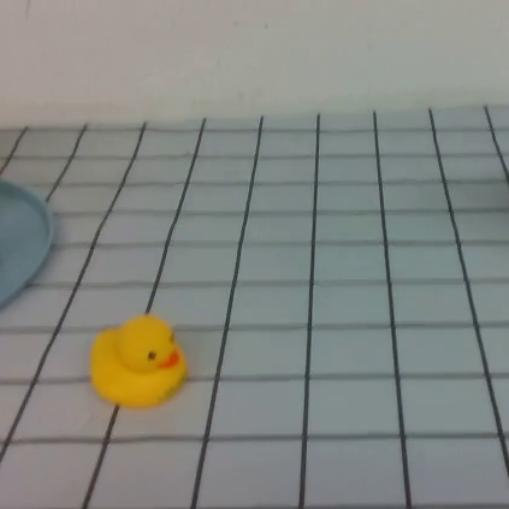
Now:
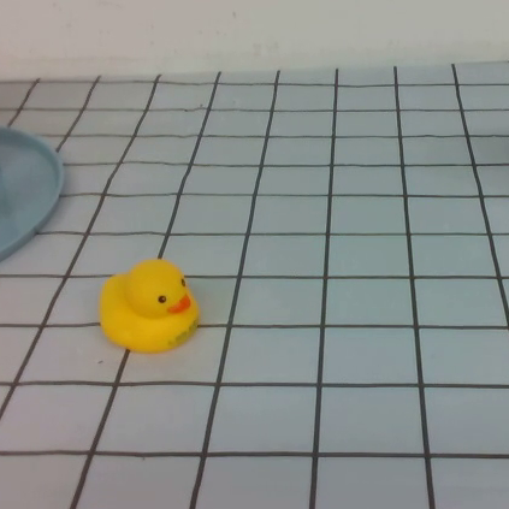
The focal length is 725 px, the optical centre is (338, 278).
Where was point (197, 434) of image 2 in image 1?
[186, 491]
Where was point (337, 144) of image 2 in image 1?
[319, 191]
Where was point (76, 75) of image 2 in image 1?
[64, 122]
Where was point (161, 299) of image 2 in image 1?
[151, 355]
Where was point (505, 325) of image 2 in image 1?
[483, 373]
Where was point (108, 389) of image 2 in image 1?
[99, 446]
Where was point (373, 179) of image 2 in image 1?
[354, 227]
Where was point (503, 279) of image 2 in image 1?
[480, 327]
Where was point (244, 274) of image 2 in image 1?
[231, 326]
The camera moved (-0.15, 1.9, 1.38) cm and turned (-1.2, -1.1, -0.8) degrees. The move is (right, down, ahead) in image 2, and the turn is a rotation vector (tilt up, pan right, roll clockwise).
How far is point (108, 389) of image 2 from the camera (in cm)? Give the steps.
In image 1: (99, 446)
Lens distortion: small
With the camera's turn undone = (99, 446) rotated by (1.2, 1.1, 0.8) degrees = (113, 426)
Disparity in y = 426 − 389 = 37 px
Pixels from centre = 426 − 278 = 148 px
Depth = (focal length × move down − pixels from centre × move ahead) / disparity = (725 × 1.9 − 148 × 1.38) / 37 = (1377.5 − 204.24) / 37 = 1173.26 / 37 = 31.7 cm
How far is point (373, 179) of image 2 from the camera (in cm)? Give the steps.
In image 1: (354, 227)
Lens distortion: small
With the camera's turn undone = (354, 227) rotated by (1.2, 1.1, 0.8) degrees = (369, 212)
Disparity in y = 212 − 179 = 33 px
Pixels from centre = 212 − 278 = -66 px
Depth = (focal length × move down − pixels from centre × move ahead) / disparity = (725 × 1.9 − (-66) × 1.38) / 33 = (1377.5 − (-91.08)) / 33 = 1468.58 / 33 = 44.5 cm
